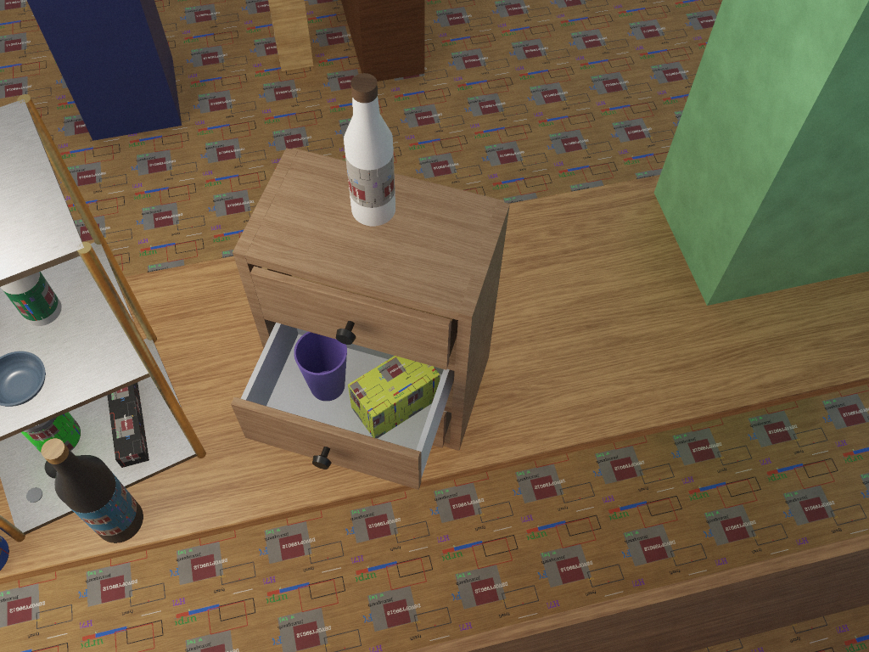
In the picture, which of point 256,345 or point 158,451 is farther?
point 256,345

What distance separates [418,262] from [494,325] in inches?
19.42

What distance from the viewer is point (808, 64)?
1.199 meters

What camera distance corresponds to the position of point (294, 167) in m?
1.240

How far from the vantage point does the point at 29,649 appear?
190.8cm

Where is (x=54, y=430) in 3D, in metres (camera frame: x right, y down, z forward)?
(-0.605, 0.167, 1.412)

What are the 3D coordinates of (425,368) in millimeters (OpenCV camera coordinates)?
(-13, 63, 1307)

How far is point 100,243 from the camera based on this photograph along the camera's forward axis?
1.337 metres

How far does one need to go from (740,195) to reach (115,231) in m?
1.721

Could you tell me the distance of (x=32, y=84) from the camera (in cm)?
274.5

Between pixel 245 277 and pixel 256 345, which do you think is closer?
pixel 245 277

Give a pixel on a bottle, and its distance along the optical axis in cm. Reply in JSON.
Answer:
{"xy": [369, 156], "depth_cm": 107.1}

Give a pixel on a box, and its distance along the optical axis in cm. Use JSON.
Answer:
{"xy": [127, 426], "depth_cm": 147.0}

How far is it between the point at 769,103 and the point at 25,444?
1309mm

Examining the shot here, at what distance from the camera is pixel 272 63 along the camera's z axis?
9.197 ft

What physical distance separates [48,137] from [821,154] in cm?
108.5

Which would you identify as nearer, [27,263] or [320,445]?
[27,263]

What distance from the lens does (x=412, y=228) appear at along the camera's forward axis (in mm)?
1189

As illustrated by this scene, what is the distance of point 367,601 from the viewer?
6.456 feet
